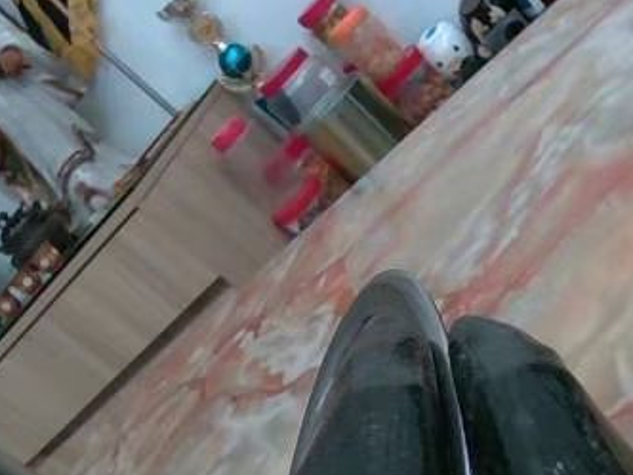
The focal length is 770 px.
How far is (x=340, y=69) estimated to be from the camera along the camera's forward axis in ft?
4.878

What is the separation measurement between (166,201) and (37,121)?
1.433ft

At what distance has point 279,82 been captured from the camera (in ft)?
4.747

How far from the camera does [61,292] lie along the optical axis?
1165 millimetres

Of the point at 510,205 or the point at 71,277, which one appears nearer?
the point at 510,205

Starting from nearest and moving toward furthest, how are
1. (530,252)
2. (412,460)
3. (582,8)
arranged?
(412,460), (530,252), (582,8)

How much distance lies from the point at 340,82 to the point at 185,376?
65.1 centimetres

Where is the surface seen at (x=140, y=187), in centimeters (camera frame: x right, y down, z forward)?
(-25.1, -6.9, 110.5)

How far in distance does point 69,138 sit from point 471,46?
0.764 meters

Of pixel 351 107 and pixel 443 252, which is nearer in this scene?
pixel 443 252

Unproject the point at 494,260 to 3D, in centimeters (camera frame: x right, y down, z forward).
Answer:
(11.3, 1.5, 47.9)

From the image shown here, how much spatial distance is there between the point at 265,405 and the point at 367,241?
0.181 metres

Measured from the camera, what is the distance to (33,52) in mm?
1448

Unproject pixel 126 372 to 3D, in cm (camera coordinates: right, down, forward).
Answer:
(-30.4, 21.9, 122.5)

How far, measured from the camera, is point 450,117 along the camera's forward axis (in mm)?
766

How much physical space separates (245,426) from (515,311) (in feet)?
0.932

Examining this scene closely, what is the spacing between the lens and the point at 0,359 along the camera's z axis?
1236 millimetres

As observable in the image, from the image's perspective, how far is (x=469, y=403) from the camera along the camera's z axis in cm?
7.3

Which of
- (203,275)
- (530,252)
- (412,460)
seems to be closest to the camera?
(412,460)

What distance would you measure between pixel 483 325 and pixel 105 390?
1.238m

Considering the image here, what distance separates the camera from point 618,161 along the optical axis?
446mm

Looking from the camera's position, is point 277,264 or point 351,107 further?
point 351,107

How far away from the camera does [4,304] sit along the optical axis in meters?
1.264
